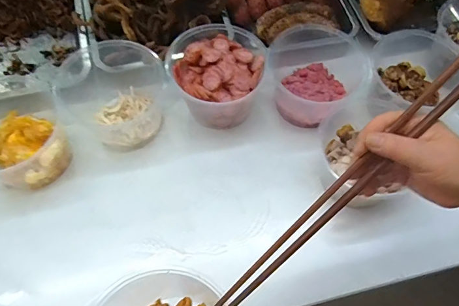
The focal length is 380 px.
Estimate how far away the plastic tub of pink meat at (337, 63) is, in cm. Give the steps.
Endpoints: (315, 24), (315, 127)
Real span ≈ 18.4 cm
Span in the image = 127 - 24 = 103 px
Depth = focal length * real span / span in the image = 380 * 18.4 / 103 = 67.9 cm
